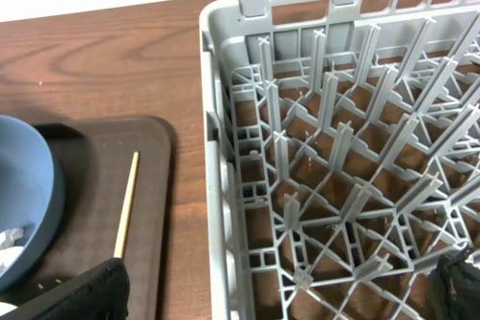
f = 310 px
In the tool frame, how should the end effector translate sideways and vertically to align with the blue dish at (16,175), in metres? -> Left by 0.284 m, down by 0.073 m.
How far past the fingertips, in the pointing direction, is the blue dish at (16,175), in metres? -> 0.230 m.
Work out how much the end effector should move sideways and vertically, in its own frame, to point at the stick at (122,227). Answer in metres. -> Left by 0.153 m, down by 0.110 m.
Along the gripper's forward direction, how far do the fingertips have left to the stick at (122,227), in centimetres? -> 18.5 cm.
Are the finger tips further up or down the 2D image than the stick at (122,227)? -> Down.
